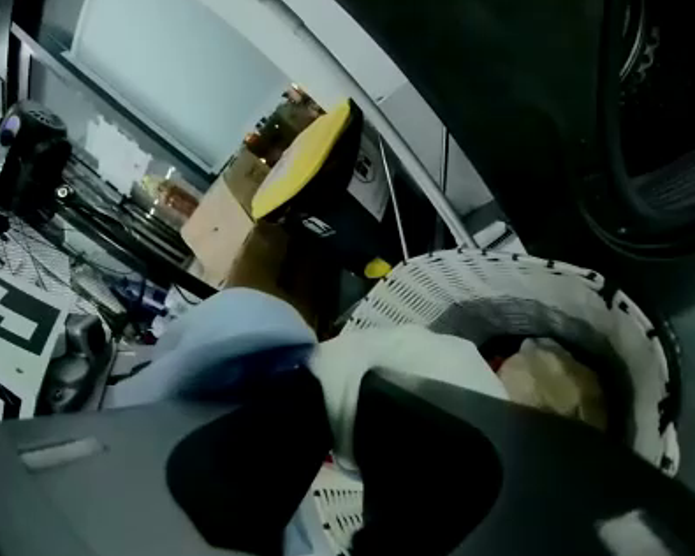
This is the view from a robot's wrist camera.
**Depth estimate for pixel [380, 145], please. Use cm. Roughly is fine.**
Approximately 76 cm.

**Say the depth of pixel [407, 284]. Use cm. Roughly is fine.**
Close to 42 cm.

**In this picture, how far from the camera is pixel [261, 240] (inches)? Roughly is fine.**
Roughly 38 in.

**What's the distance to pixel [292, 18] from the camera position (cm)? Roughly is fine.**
Looks like 26 cm.

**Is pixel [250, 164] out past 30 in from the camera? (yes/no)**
yes

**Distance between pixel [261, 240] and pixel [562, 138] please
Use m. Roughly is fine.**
Approximately 0.96 m.

